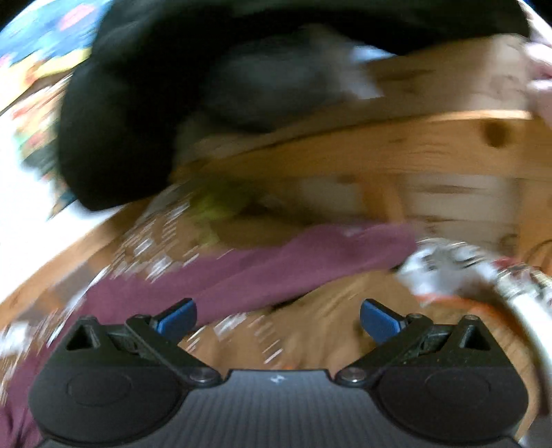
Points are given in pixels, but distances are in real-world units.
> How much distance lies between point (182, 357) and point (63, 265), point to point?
I'd say 63.1cm.
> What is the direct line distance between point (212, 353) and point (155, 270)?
I'd say 19.0cm.
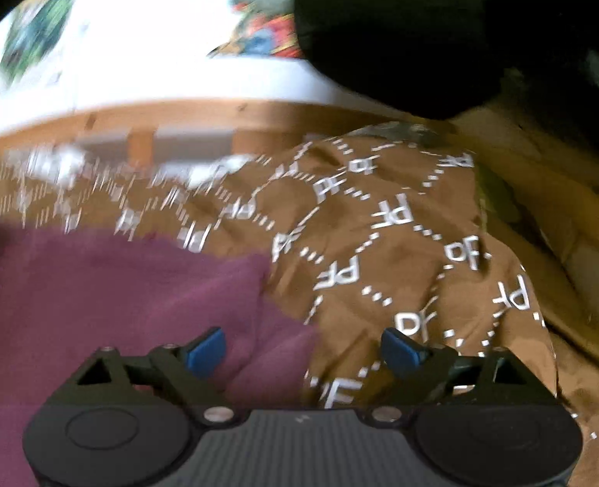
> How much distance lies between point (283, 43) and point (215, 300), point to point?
I'd say 48.3cm.
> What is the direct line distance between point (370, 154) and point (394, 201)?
I'd say 8.2cm.
